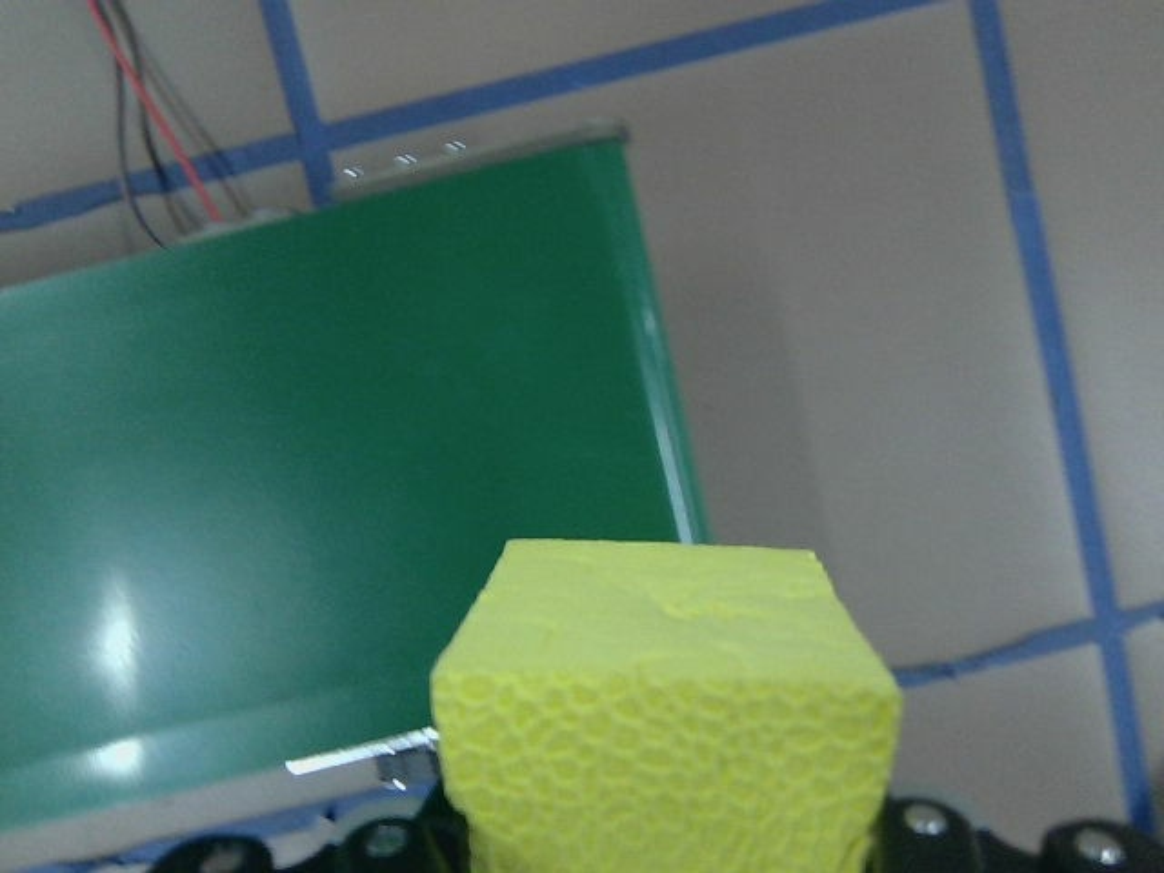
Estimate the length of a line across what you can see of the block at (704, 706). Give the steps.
Real size ≈ 6.3 cm
Edge pixels: (431, 706), (901, 706)
Apparent size = 901 − 431 = 470 px
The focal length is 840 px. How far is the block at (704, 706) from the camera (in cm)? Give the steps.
Distance = focal length × real size ÷ apparent size = 840 × 6.3 ÷ 470 = 11.3 cm
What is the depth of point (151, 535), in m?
0.236
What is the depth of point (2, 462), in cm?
23.4
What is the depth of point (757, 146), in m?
0.298
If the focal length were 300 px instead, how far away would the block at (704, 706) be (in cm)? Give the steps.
Distance = focal length × real size ÷ apparent size = 300 × 6.3 ÷ 470 = 4.0 cm
